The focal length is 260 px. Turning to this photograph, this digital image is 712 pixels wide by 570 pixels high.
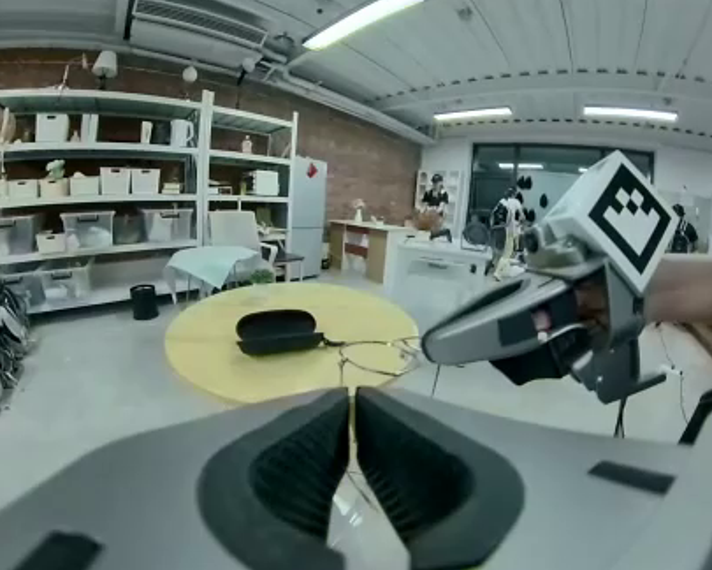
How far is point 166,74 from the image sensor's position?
1895mm

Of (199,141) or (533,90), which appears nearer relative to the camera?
(199,141)

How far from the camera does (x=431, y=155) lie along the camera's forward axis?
5.010 m

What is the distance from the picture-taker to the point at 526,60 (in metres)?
2.060

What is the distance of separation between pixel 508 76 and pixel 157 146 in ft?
13.172

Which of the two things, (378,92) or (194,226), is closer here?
(194,226)

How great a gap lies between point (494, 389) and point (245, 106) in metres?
3.784

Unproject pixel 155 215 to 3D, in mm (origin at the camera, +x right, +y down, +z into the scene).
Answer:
(-1669, -549, 1825)

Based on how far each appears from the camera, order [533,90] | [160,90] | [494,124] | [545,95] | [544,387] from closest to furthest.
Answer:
[544,387] < [160,90] < [533,90] < [545,95] < [494,124]

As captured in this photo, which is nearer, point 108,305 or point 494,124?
point 108,305

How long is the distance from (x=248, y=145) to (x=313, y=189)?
93.0 cm

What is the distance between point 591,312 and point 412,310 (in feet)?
8.386

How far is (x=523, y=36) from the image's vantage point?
5.464ft

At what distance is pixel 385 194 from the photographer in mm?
4838

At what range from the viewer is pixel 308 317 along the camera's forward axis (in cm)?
58.6

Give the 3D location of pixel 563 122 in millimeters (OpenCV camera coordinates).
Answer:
(3622, -2718, 3365)

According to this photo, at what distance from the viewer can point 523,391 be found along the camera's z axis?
1481 mm

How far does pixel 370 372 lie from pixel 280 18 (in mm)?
3116

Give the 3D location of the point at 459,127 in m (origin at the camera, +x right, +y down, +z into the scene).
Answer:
(2.099, -3.108, 4.532)

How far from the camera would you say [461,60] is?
2.381m

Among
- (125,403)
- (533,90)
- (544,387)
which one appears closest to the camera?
(125,403)

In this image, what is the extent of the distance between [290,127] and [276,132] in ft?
1.763

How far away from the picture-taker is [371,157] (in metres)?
4.334
